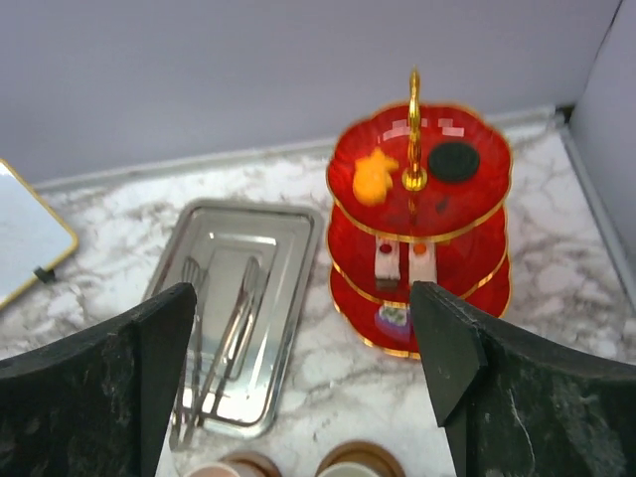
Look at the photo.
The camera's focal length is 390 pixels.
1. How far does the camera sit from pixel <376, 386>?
That's 49.3 centimeters.
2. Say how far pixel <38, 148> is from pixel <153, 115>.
My estimate is 26.5 centimeters.
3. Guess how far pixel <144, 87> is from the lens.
About 62.0 centimeters from the camera.
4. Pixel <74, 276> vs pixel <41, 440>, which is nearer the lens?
The closer one is pixel <41, 440>.
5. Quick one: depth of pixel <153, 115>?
About 67.3 centimeters from the camera.
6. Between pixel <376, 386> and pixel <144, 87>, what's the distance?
Just about 56.8 centimeters.
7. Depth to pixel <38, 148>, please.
It's roughly 74.3 centimeters from the lens.
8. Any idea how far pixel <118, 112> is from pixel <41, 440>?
approx 71.7 centimeters
